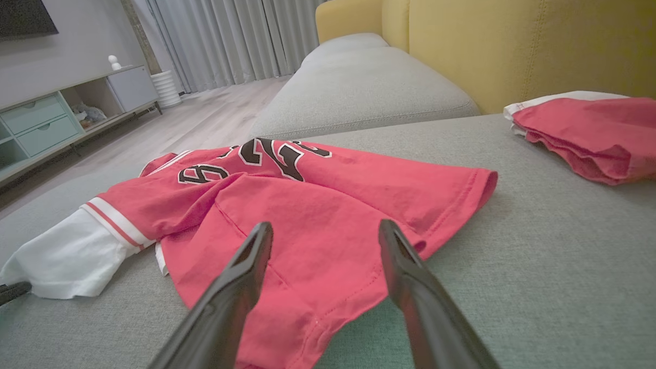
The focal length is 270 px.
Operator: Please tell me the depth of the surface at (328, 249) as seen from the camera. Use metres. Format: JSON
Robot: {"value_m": 0.174}
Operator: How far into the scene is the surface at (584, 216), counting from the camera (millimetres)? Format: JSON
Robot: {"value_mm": 197}
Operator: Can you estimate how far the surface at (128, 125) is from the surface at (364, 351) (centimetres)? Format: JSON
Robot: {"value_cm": 335.0}
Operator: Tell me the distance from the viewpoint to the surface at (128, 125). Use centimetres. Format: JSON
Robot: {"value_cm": 269.7}
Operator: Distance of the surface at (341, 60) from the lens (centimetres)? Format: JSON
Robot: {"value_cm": 113.3}
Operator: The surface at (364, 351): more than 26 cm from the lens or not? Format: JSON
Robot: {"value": false}
